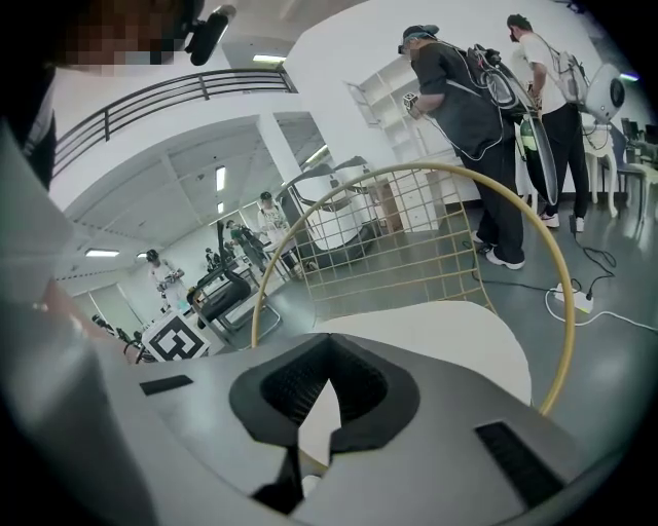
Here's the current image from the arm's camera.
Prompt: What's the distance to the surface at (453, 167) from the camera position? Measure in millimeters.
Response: The distance from the camera to the surface at (453, 167) is 211 millimeters.

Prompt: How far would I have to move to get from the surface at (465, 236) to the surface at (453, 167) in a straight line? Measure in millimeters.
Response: From the surface at (465, 236) to the surface at (453, 167) it is 1359 millimeters.

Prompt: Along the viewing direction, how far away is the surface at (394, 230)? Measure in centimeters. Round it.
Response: The depth of the surface at (394, 230) is 188 centimeters.

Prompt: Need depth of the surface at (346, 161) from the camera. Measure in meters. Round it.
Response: From the lens, the surface at (346, 161) is about 1.86 meters away.

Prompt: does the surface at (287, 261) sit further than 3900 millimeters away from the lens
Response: no

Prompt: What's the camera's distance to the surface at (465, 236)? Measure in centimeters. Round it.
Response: The depth of the surface at (465, 236) is 113 centimeters.

